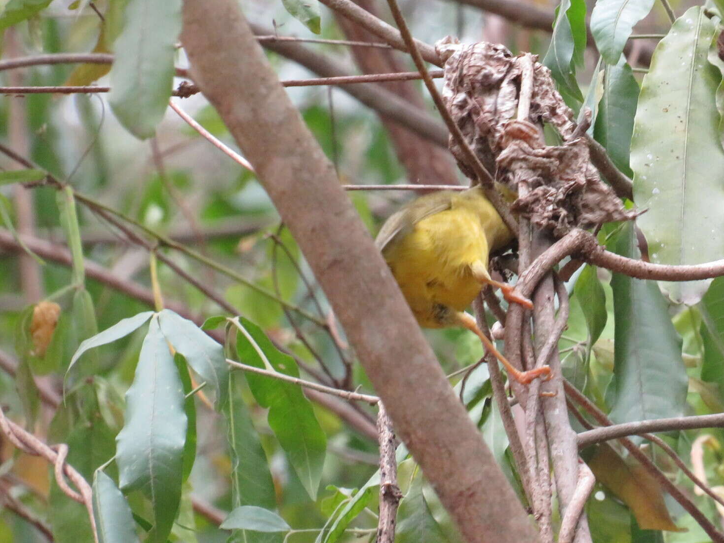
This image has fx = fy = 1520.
Input: Report the depth value at the green leaf at pixel (683, 155). (in inches)
Output: approx. 20.1 inches
Input: Of the two, pixel (552, 121) and pixel (232, 107), which is closest to the camera?
Output: pixel (232, 107)
Input: Is the gap between the camera and pixel (524, 79) smaller than 40 inches?
Output: yes
Input: Report the depth value at pixel (694, 268). (in inches)
Output: approx. 18.9 inches
